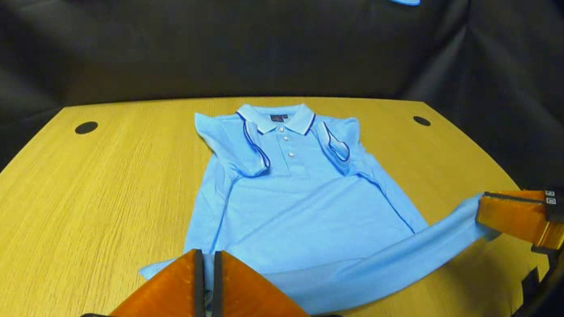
From this vantage point, how far off is the spot at pixel 115,240? No need to be exact.
The spot at pixel 115,240 sits about 9 inches away.

From this vantage point, how far off is the spot at pixel 344,203? No need to be exact.
The spot at pixel 344,203 sits about 13 inches away.

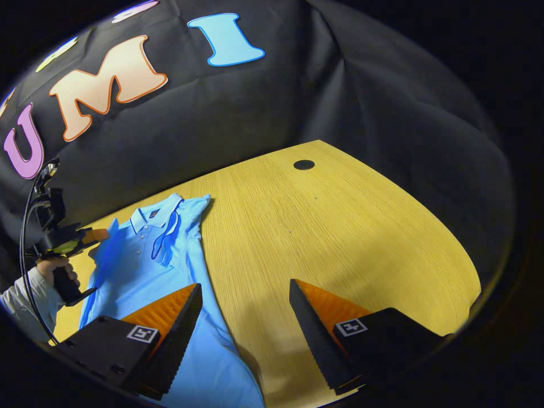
From this vantage point, how far off is the spot at pixel 93,185? No need to be exact.
The spot at pixel 93,185 sits about 14 inches away.

From this vantage point, how far off is the spot at pixel 141,181? No need to be exact.
The spot at pixel 141,181 sits about 17 inches away.

